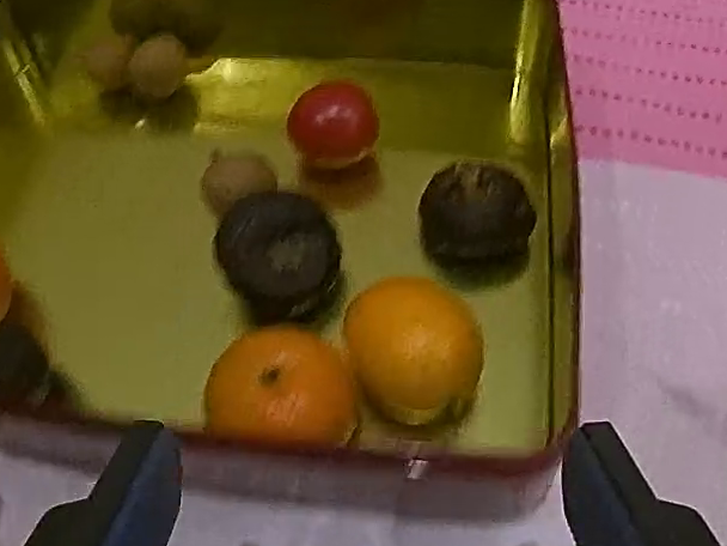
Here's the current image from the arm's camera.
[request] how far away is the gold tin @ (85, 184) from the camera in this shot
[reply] 26.7 centimeters
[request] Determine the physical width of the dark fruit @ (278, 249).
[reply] 3.6 centimeters
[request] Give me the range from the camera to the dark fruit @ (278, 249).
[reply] 21.6 centimeters
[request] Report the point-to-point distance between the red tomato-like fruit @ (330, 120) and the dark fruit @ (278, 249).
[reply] 5.4 centimeters
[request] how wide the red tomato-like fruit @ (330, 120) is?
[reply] 3.0 centimeters
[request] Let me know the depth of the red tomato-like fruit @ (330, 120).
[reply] 24.5 centimeters
